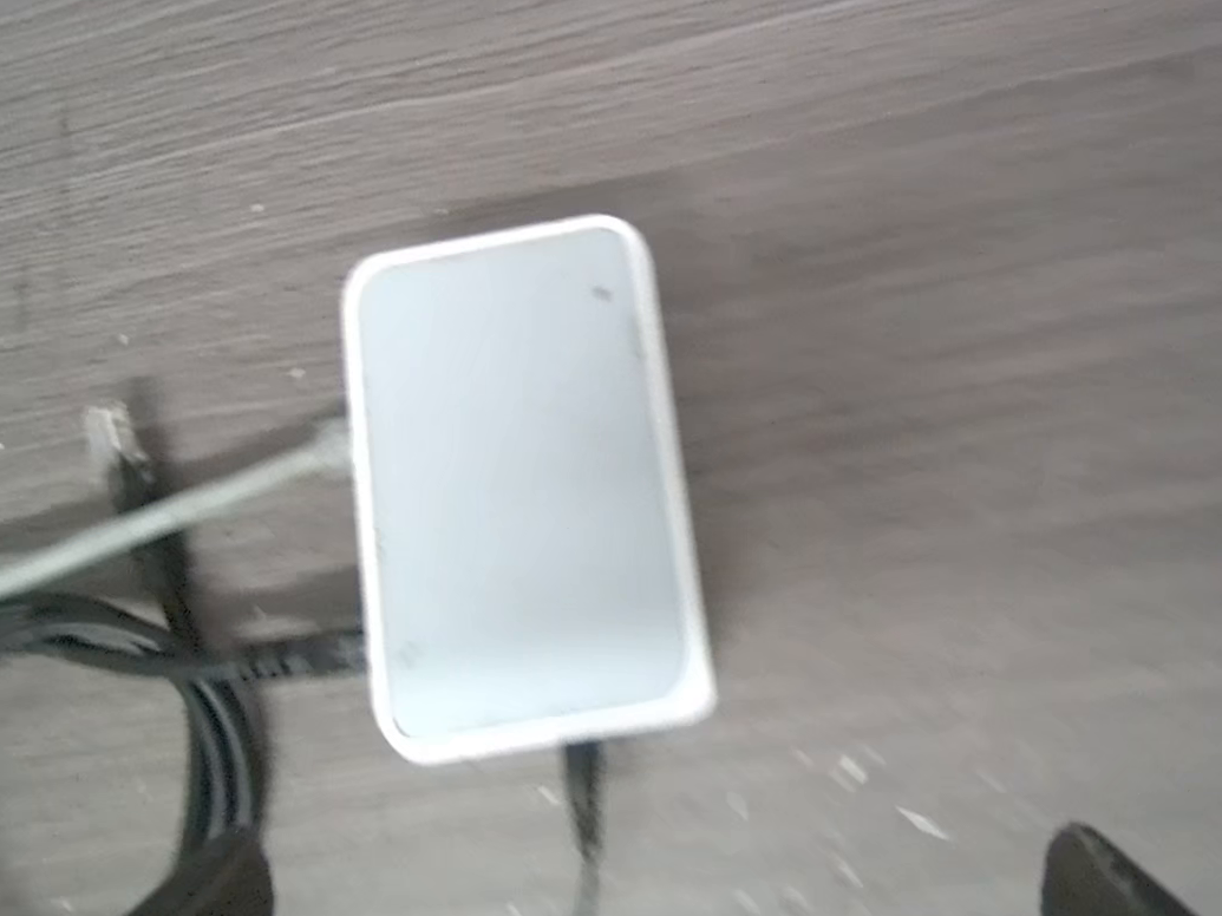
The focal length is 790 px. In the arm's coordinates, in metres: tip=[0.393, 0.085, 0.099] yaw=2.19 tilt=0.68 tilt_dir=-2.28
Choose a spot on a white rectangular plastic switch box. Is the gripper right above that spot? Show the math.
White rectangular plastic switch box: pixel (527, 544)
Going straight down, the gripper lands at: (732, 726)
Gap right in the image ~ -0.042 m
Gap up in the image ~ 0.038 m
Image right, in the arm's axes = (cos(yaw), sin(yaw)) = (cos(2.19), sin(2.19)) = (-0.580, 0.814)
Image up, in the arm's axes = (-sin(yaw), cos(yaw)) = (-0.814, -0.580)
Move = gap right * image right + gap up * image up = -0.042 * (-0.580, 0.814) + 0.038 * (-0.814, -0.580) = (-0.007, -0.056) m
New position = tip + move = (0.393, 0.085) + (-0.007, -0.056) = (0.386, 0.029) m
Length of the move = sqrt((-0.007)**2 + (-0.056)**2) = 0.056 m
Lined up (within 0.02 m)? 0.056 >= 0.02, so no
